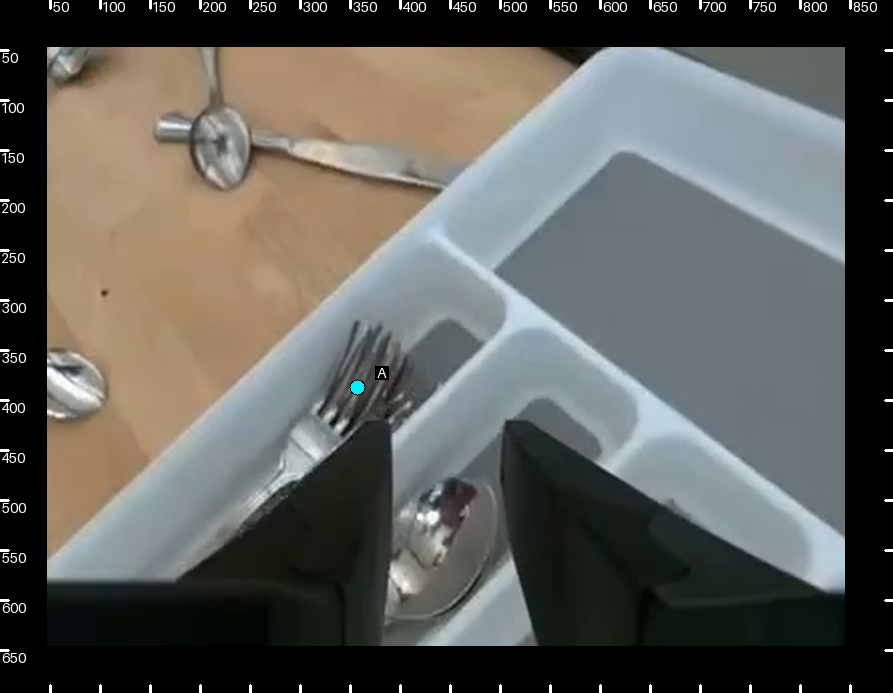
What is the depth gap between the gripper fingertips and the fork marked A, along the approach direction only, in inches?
5.7
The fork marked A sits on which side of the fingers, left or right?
left
